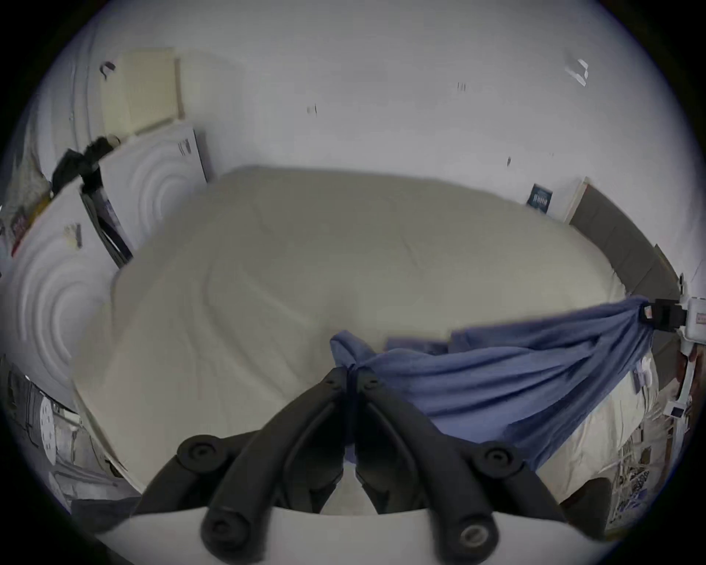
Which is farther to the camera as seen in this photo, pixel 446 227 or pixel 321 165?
pixel 321 165

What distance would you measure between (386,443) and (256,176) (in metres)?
0.956

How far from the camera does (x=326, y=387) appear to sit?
0.279 feet

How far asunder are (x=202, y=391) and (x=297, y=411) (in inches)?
10.64

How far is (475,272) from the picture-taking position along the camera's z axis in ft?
1.332

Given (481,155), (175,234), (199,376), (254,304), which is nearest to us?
(199,376)

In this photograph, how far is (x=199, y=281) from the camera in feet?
1.153

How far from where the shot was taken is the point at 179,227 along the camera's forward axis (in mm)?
486

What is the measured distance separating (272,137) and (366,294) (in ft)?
3.056

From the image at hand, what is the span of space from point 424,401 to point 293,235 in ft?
1.347

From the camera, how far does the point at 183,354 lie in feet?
0.828

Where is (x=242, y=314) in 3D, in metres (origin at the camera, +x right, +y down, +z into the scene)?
(-0.184, 0.051, 0.312)

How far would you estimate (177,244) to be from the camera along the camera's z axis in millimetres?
433

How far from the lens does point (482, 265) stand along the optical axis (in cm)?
42.5

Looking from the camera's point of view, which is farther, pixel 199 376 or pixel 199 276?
pixel 199 276

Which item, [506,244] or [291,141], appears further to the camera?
[291,141]

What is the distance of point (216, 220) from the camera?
0.501m

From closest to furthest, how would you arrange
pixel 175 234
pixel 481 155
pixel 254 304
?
1. pixel 254 304
2. pixel 175 234
3. pixel 481 155

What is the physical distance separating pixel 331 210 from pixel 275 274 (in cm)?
25.9

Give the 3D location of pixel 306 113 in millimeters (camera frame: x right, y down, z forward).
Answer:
(-210, -752, 706)

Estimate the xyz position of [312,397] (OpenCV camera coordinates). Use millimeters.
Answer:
(-17, 47, 77)

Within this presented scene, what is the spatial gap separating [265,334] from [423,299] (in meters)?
0.267

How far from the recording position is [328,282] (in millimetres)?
366
